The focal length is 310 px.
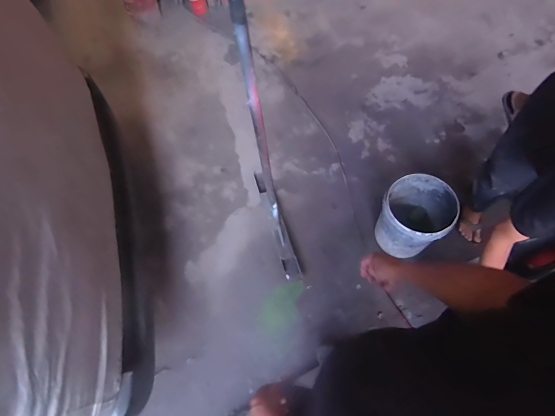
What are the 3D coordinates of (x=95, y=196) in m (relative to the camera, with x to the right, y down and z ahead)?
(-0.619, -0.040, 1.054)

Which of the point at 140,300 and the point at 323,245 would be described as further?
the point at 323,245

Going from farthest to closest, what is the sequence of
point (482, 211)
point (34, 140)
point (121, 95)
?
point (121, 95)
point (482, 211)
point (34, 140)

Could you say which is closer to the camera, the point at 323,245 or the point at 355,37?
the point at 323,245

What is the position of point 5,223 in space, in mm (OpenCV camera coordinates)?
(-590, 33, 673)

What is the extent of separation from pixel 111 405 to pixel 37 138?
801 millimetres

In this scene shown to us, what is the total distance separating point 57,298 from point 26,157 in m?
0.377

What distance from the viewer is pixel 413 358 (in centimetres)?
62.6

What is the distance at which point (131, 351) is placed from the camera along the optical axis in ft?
3.390

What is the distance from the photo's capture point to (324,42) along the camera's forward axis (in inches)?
87.43

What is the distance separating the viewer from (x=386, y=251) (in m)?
1.530

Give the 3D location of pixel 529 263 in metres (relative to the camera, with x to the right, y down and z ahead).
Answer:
(0.881, 0.193, 1.085)

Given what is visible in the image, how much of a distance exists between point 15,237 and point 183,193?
1.112 meters

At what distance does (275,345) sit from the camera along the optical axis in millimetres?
1477

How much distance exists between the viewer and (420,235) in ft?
4.159

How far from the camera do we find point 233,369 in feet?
4.788

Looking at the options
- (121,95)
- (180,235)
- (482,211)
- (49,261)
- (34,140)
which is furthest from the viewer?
(121,95)

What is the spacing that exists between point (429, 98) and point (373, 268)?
1553mm

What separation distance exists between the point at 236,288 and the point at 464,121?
5.452ft

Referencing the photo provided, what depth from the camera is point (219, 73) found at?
193.2 centimetres

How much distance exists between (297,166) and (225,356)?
107.1cm

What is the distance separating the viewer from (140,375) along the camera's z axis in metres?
1.060

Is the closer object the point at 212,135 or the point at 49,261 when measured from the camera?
the point at 49,261
